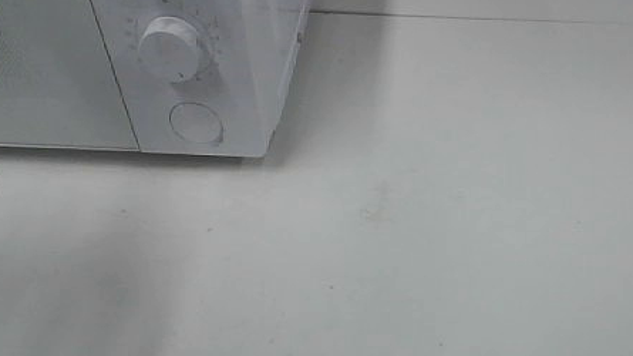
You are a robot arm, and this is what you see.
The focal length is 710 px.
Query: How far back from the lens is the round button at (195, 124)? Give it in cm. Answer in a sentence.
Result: In this image, the depth of the round button at (195, 124) is roughly 50 centimetres.
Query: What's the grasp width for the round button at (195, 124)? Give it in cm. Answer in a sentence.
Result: The breadth of the round button at (195, 124) is about 4 centimetres.
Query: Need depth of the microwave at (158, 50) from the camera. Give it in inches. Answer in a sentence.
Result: The microwave at (158, 50) has a depth from the camera of 17 inches.
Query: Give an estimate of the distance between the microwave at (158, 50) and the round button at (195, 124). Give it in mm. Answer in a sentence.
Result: The segment joining the microwave at (158, 50) and the round button at (195, 124) has a length of 69 millimetres.
